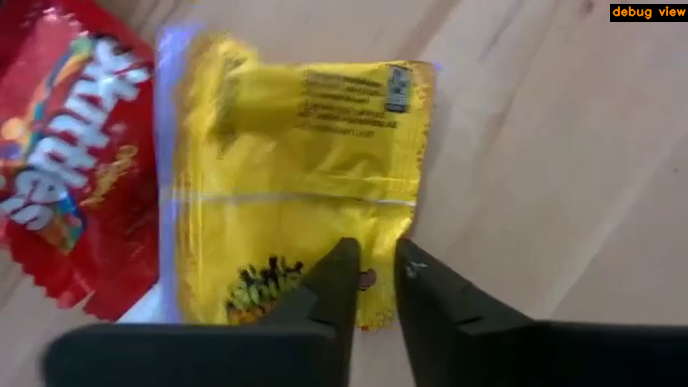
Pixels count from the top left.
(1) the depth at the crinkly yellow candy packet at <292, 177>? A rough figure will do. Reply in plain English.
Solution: 0.09 metres or so.
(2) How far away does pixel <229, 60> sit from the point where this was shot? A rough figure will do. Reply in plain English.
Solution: About 0.09 metres.
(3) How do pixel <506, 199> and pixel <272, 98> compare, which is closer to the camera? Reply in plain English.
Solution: Looks like pixel <272, 98>.
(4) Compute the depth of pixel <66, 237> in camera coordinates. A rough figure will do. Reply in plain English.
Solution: The depth is 0.09 metres.
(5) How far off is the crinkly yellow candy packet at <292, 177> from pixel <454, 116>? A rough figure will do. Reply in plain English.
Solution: Somewhere around 0.05 metres.
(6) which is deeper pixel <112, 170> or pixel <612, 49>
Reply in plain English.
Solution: Pixel <612, 49> sits farther back.
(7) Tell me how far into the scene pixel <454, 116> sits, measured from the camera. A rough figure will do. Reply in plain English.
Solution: About 0.11 metres.
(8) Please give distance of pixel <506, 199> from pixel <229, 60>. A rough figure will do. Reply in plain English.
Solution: Somewhere around 0.09 metres.
